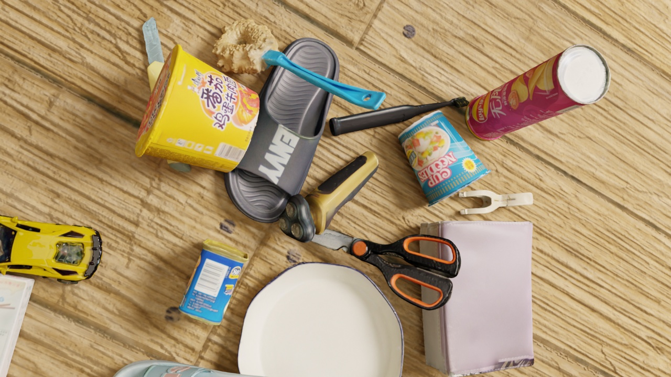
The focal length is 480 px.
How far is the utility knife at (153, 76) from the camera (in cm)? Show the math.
Opposite edges: (145, 22), (181, 172)
True span parallel to the image plane ≈ 20.3 cm
Span in the image = √((181 − 145)² + (172 − 22)²) = 154 px
Depth = focal length × true span / span in the image = 480 × 20.3 / 154 = 63.3 cm
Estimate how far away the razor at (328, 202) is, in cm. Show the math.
Opposite edges: (280, 228), (378, 167)
True span parallel to the image plane ≈ 15.4 cm
Span in the image = √((378 − 280)² + (228 − 167)²) = 115 px
Depth = focal length × true span / span in the image = 480 × 15.4 / 115 = 64.3 cm
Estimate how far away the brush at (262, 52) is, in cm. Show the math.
Opposite edges: (212, 50), (385, 95)
True span parallel to the image plane ≈ 22.4 cm
Span in the image = √((385 − 212)² + (95 − 50)²) = 179 px
Depth = focal length × true span / span in the image = 480 × 22.4 / 179 = 60.1 cm
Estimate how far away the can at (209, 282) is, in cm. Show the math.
Opposite edges: (227, 245), (199, 320)
True span parallel to the image plane ≈ 9.8 cm
Span in the image = √((227 − 199)² + (320 − 245)²) = 80 px
Depth = focal length × true span / span in the image = 480 × 9.8 / 80 = 58.8 cm
